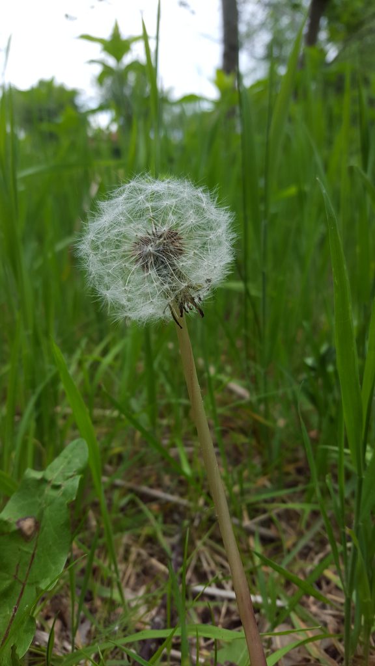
> Any idea how wide the dandelion head center at pixel (x=158, y=250) is? Use centimeters. Digits only.
1.5
> How wide does the hand have to open to take the dandelion seed at pixel (x=157, y=248)? Use centimeters. Digits only.
4.6
> For this image, determine the depth of the dandelion seed at pixel (x=157, y=248). Use centimeters. Digits only.
20.2
> Find the distance between the dandelion head center at pixel (x=158, y=250) and the camera. Use centimeters. Digits only.
20.2
